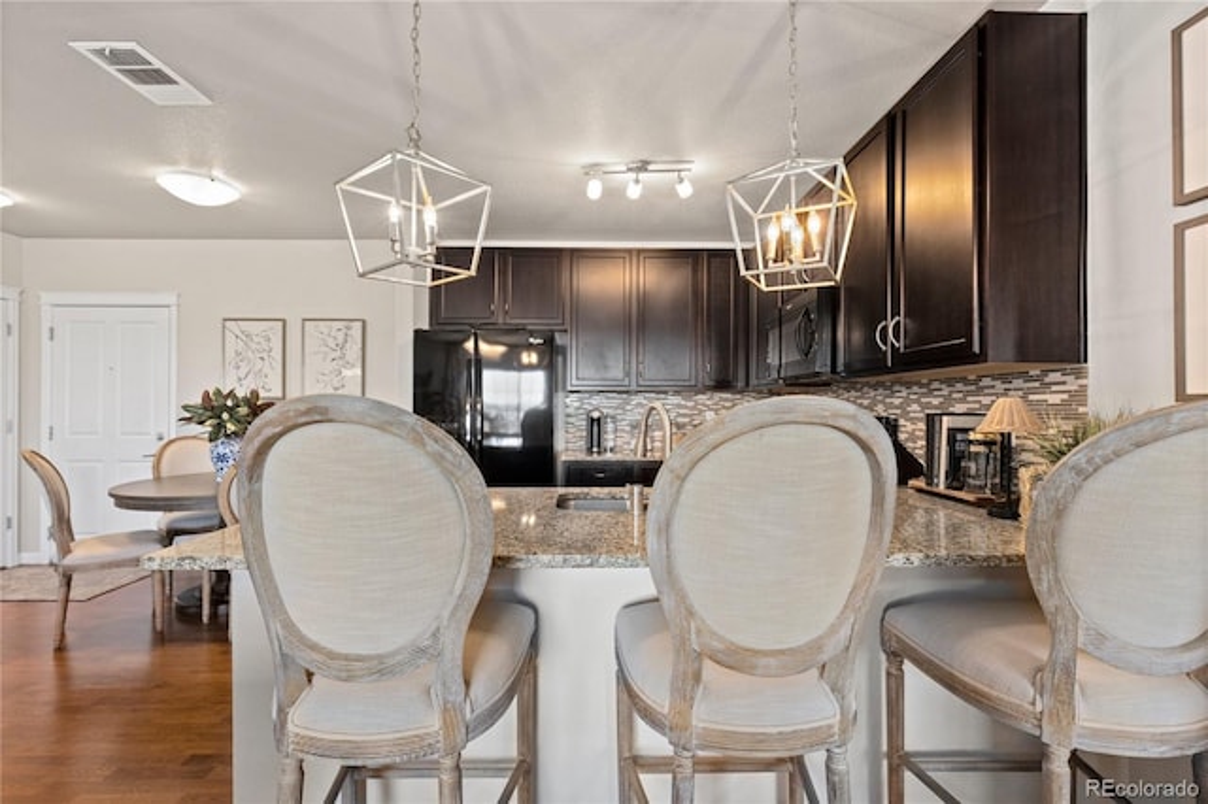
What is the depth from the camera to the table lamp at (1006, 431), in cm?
173.8
